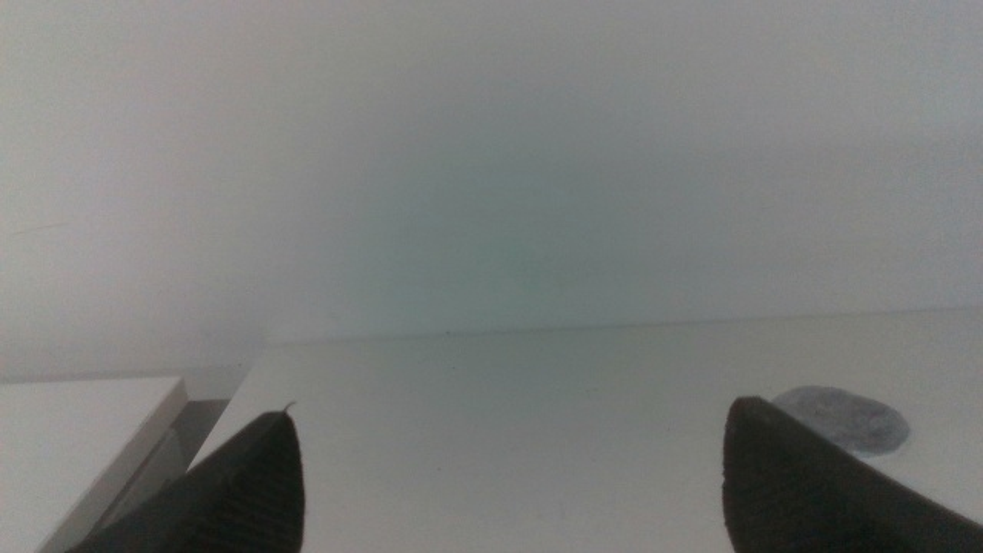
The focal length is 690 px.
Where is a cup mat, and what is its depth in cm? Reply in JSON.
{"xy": [837, 418], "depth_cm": 49.3}
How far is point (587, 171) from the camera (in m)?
0.614
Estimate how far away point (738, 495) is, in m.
0.113
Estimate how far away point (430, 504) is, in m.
0.439
